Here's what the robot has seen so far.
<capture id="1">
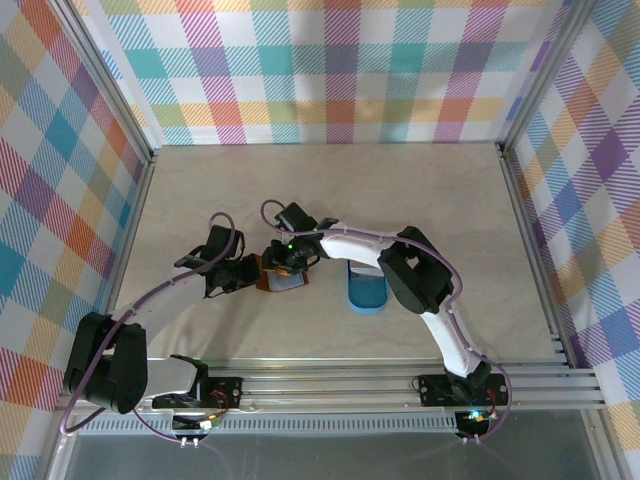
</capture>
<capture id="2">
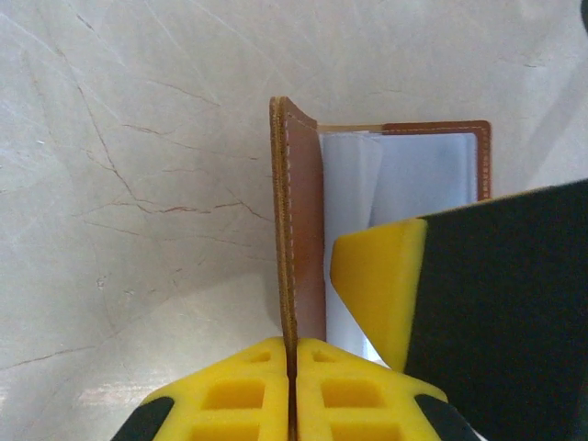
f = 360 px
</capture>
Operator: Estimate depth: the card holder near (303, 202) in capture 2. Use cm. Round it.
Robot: 11 cm
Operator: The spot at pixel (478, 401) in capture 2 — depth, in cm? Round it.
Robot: 7 cm
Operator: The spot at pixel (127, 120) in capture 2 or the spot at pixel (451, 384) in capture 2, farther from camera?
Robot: The spot at pixel (127, 120) in capture 2
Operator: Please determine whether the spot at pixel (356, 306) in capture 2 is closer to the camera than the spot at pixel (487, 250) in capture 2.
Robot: No
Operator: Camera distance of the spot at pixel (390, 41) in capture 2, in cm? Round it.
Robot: 16 cm
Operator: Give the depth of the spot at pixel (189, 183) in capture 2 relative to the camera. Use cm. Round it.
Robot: 13 cm
